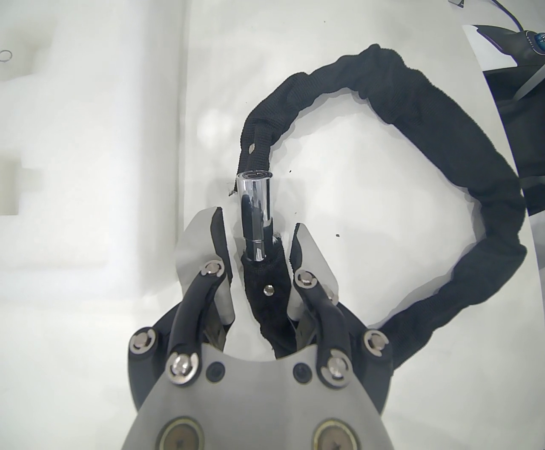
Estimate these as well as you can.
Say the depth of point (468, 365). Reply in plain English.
Roughly 14.0 cm.
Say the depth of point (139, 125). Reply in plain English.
Roughly 10.4 cm.
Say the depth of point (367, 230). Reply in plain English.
Roughly 14.2 cm.
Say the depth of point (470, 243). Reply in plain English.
Roughly 14.1 cm.
